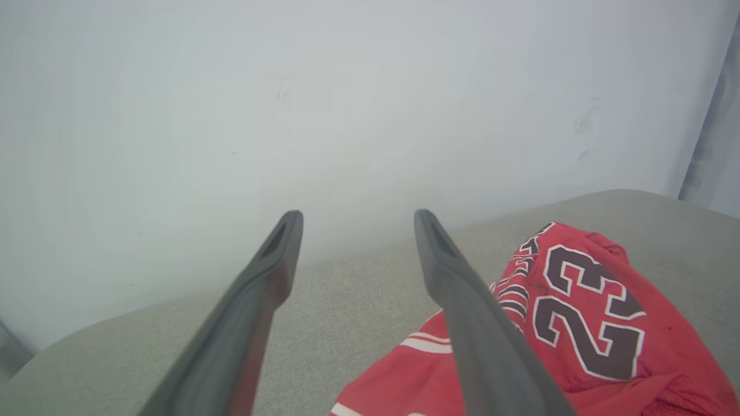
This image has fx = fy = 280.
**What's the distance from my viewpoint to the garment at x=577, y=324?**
228 millimetres

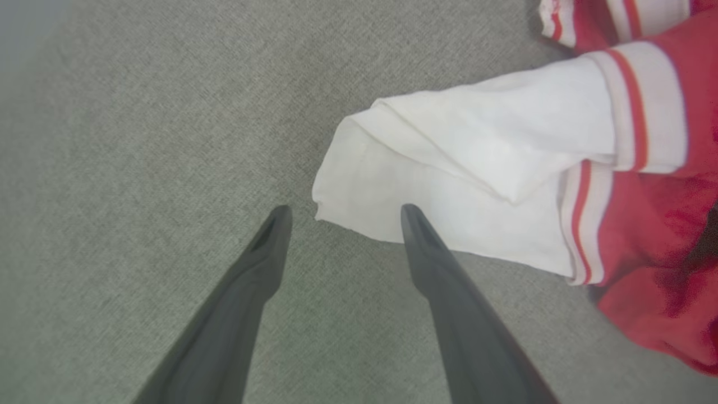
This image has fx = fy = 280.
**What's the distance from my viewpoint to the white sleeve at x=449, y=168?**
118 millimetres

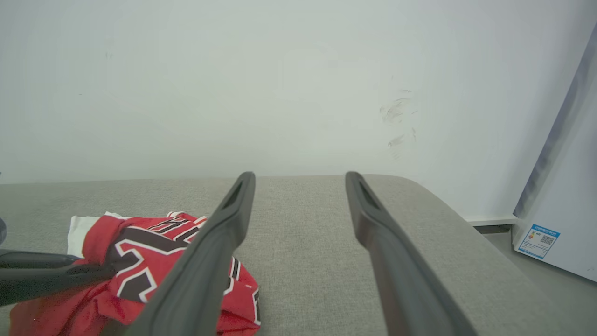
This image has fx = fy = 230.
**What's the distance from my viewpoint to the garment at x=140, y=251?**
185 millimetres

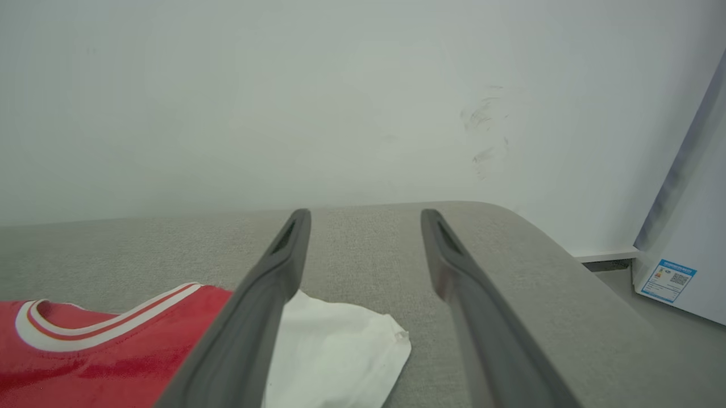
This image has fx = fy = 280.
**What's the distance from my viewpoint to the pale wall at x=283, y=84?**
519 millimetres

